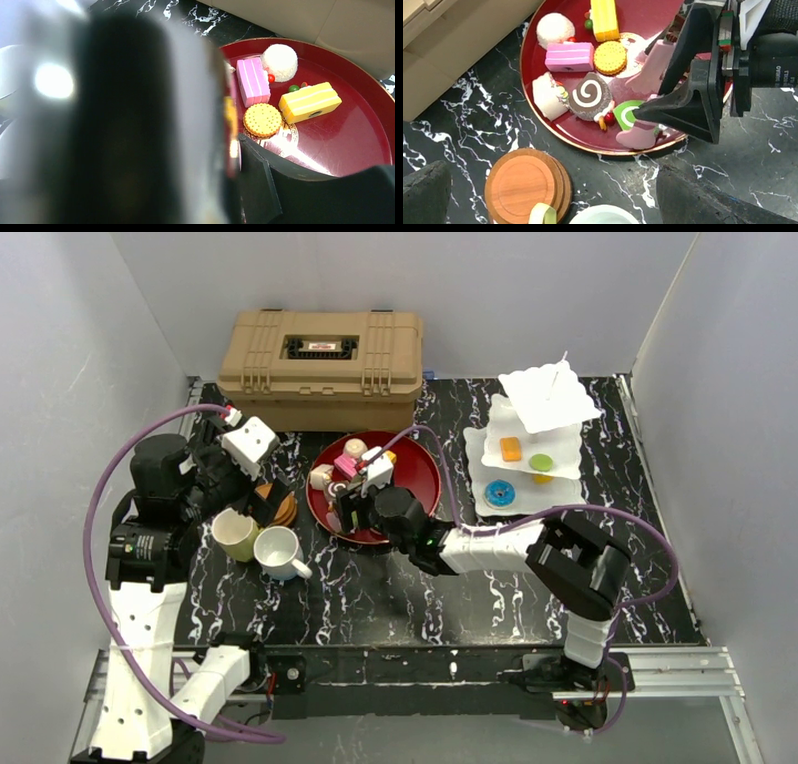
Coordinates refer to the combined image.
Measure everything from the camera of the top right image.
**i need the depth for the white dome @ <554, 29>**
~512 mm.

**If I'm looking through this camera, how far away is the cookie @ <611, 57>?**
~499 mm.

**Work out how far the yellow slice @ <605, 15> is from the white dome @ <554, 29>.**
~76 mm.

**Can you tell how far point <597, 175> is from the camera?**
~467 mm.

